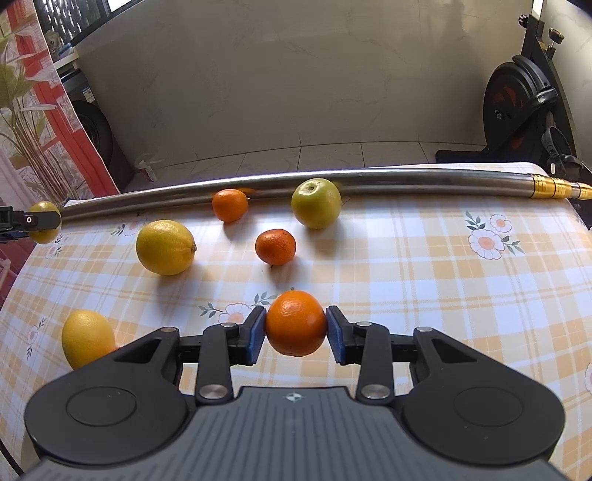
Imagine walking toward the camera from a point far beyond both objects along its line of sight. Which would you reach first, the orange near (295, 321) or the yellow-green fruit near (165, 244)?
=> the yellow-green fruit
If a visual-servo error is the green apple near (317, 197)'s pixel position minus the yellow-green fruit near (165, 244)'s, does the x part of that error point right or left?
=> right
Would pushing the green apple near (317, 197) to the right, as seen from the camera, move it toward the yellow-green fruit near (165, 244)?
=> no
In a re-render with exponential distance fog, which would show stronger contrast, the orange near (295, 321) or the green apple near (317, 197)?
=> the orange
